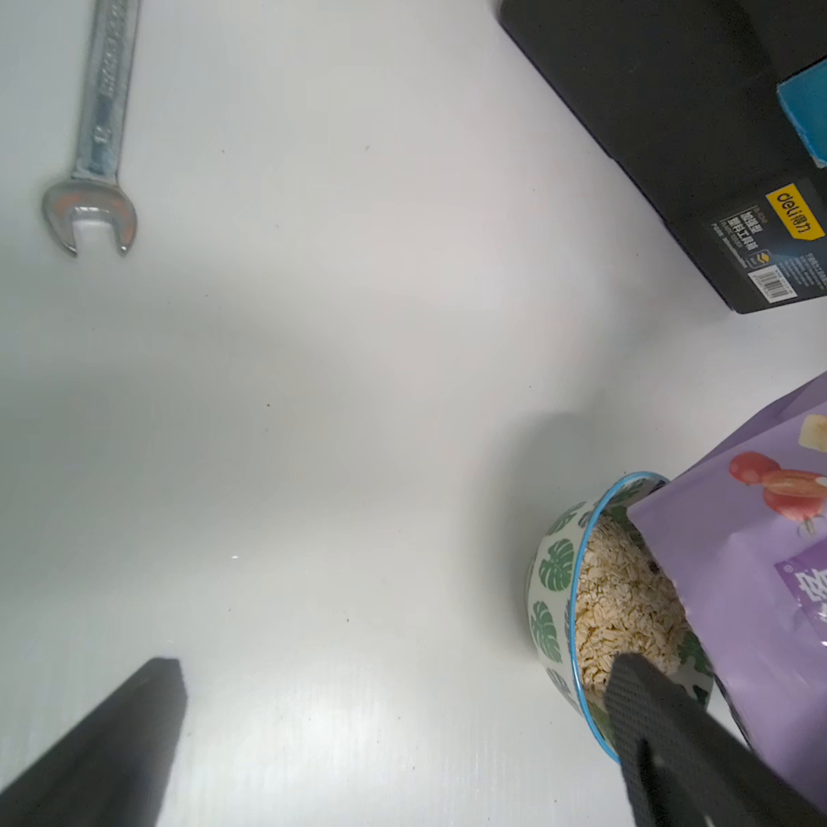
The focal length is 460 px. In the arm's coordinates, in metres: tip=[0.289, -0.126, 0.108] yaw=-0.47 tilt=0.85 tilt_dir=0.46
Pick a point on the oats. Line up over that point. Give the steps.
Oats: at (621, 608)
Spot straight below the gripper: (251, 595)
Error right in the image ≈ 0.172 m
Error up in the image ≈ -0.018 m
Image right, in the arm's axes = (cos(yaw), sin(yaw)) = (cos(-0.47), sin(-0.47)) = (0.892, -0.453)
Image up, in the arm's axes = (-sin(yaw), cos(yaw)) = (0.453, 0.892)
Move = error right * image right + error up * image up = 0.172 * (0.892, -0.453) + (-0.018) * (0.453, 0.892) = (0.145, -0.094) m
Goal = tip + move = (0.289, -0.126) + (0.145, -0.094) = (0.434, -0.220) m
Distance to move = sqrt(0.145^2 + (-0.094)^2) = 0.173 m
Lined up before moving (within 0.02 m)? 0.173 >= 0.02, so no
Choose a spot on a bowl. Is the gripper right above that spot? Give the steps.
Bowl: at (548, 573)
Spot straight below the gripper: (251, 595)
Error right in the image ≈ 0.123 m
Error up in the image ≈ 0.002 m
Image right, in the arm's axes = (cos(yaw), sin(yaw)) = (cos(-0.47), sin(-0.47)) = (0.892, -0.453)
Image up, in the arm's axes = (-sin(yaw), cos(yaw)) = (0.453, 0.892)
Move = error right * image right + error up * image up = 0.123 * (0.892, -0.453) + 0.002 * (0.453, 0.892) = (0.111, -0.054) m
Goal = tip + move = (0.289, -0.126) + (0.111, -0.054) = (0.400, -0.180) m
Distance to move = sqrt(0.111^2 + (-0.054)^2) = 0.123 m
Lined up (within 0.02 m)? 0.123 >= 0.02, so no
